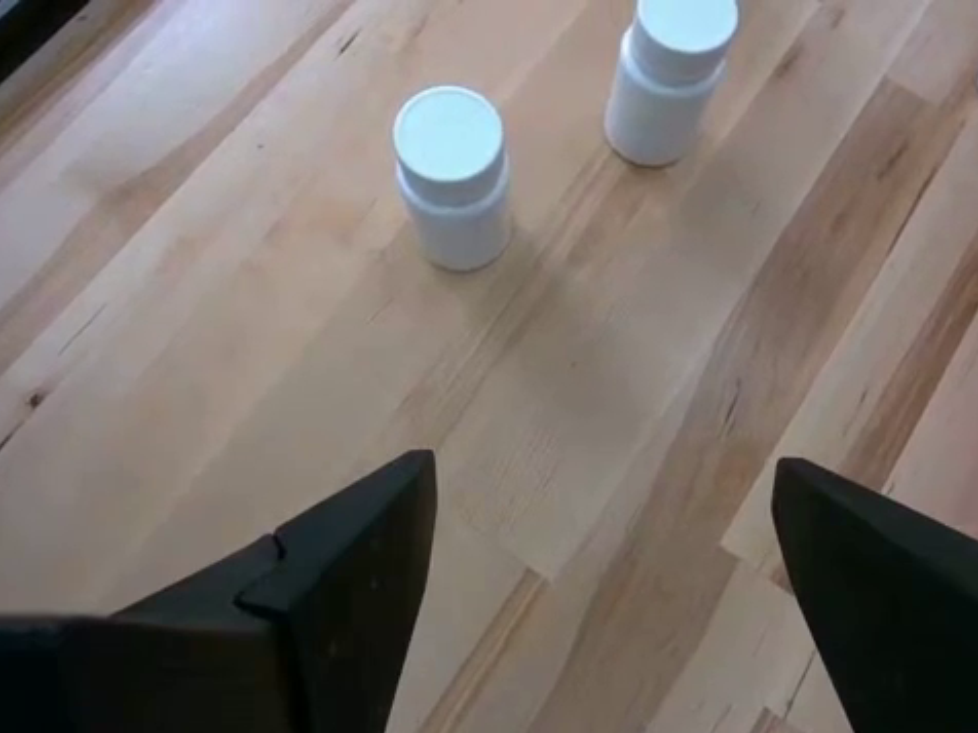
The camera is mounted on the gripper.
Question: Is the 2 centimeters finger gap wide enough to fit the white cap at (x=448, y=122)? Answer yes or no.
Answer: No

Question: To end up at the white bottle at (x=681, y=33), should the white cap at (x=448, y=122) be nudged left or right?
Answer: Right

